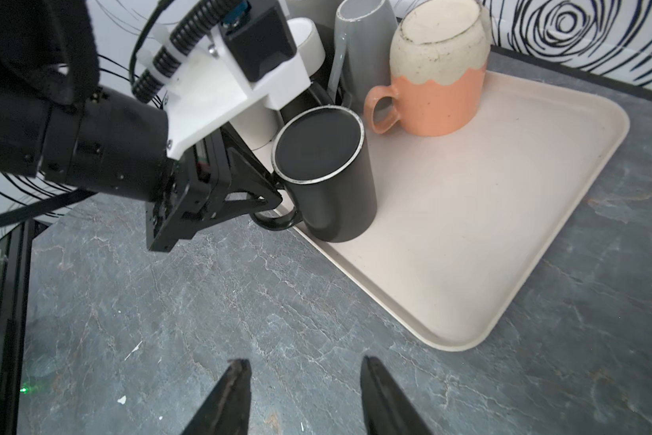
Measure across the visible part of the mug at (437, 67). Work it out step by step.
True size: about 9.0 cm
Edges: (389, 57), (483, 77)
Size in pixels = sqrt((483 - 389)^2 + (77 - 57)^2) = 96 px
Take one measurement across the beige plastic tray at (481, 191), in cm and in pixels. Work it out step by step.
True size: about 27.0 cm
Edges: (377, 301), (540, 82)
Size in pixels = sqrt((540 - 377)^2 + (301 - 82)^2) = 273 px
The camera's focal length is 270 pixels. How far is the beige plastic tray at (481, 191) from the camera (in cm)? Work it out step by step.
Depth = focal length * true size / size in pixels = 270 * 27.0 / 273 = 26.7 cm
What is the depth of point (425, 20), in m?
0.246
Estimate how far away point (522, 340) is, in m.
0.194
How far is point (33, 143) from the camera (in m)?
0.121
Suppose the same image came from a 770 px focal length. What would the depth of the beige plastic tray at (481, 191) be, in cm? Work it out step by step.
Depth = focal length * true size / size in pixels = 770 * 27.0 / 273 = 76.2 cm
